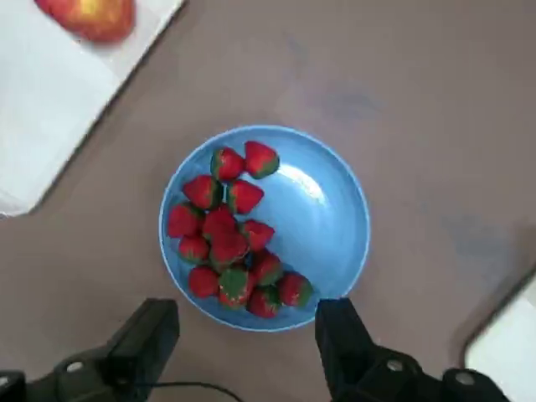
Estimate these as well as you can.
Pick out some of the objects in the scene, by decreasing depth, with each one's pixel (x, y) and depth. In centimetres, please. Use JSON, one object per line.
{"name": "white tray", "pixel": [505, 351], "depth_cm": 33.9}
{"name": "blue plate", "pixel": [317, 209], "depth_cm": 32.0}
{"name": "white tray", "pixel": [54, 85], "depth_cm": 31.1}
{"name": "red strawberry", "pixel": [264, 302], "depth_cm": 30.9}
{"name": "red strawberry", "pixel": [295, 290], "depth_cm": 30.5}
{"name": "red strawberry", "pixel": [203, 280], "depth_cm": 30.5}
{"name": "red strawberry", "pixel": [195, 249], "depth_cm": 30.3}
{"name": "red strawberry", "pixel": [266, 269], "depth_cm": 30.2}
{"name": "red strawberry", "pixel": [217, 220], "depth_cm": 30.1}
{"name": "red strawberry", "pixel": [257, 234], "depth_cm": 29.8}
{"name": "red strawberry", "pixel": [184, 219], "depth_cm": 29.7}
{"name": "red strawberry", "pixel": [205, 192], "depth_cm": 29.4}
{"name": "red strawberry", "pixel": [243, 196], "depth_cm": 29.3}
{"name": "red strawberry", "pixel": [261, 161], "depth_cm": 28.9}
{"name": "red strawberry", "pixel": [226, 164], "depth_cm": 28.7}
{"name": "red strawberry", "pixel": [236, 285], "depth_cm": 28.4}
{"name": "red strawberry", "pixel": [229, 247], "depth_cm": 27.9}

